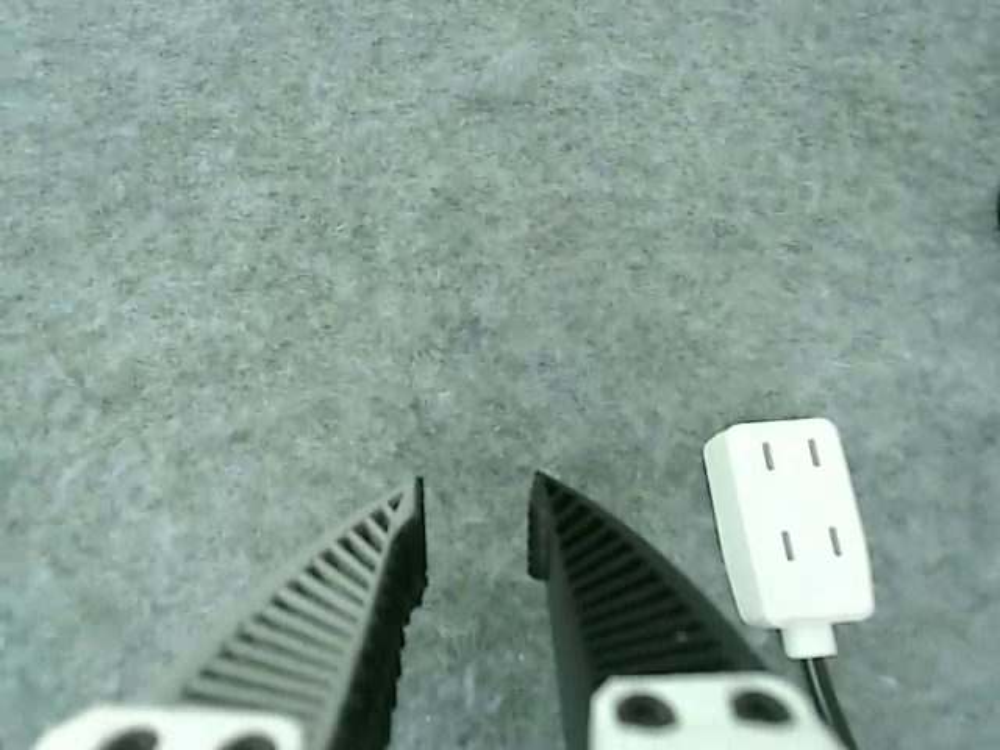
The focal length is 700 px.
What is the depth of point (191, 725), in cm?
7.4
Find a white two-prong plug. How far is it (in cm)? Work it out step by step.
Pixel: (778, 477)
Edge pixels: (769, 423), (816, 657)
Apparent size = √((816 − 769)² + (657 − 423)²) = 239 px
Actual size ≈ 5.6 cm
Distance = focal length × actual size / apparent size = 700 × 5.6 / 239 = 16.4 cm
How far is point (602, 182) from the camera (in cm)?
23.9
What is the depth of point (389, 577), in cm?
10.4
